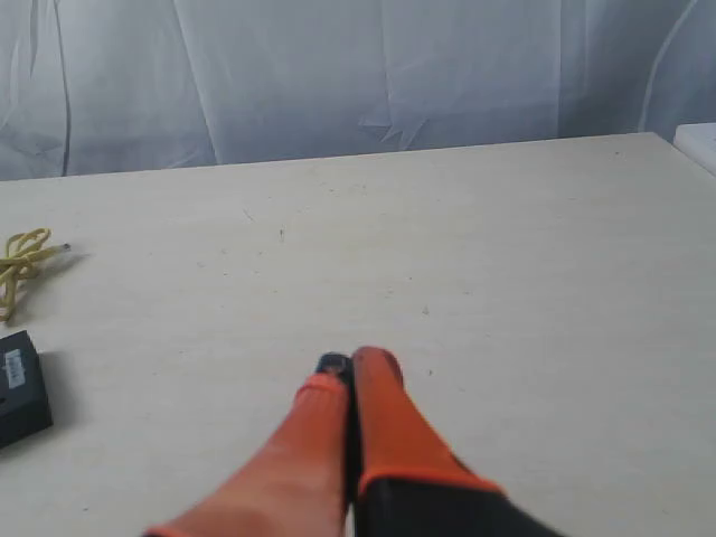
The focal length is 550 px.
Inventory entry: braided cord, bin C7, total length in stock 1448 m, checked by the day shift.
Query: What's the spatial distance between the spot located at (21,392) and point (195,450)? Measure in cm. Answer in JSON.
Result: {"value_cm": 11.8}
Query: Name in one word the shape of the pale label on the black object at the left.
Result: Rectangular
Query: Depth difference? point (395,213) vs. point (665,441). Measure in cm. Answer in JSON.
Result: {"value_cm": 24.7}
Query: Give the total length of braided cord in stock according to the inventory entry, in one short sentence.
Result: The total length in stock is 1448 m.
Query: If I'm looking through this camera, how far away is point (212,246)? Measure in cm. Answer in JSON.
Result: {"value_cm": 53.6}
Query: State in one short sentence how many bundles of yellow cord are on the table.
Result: There is one bundle of yellow cord.
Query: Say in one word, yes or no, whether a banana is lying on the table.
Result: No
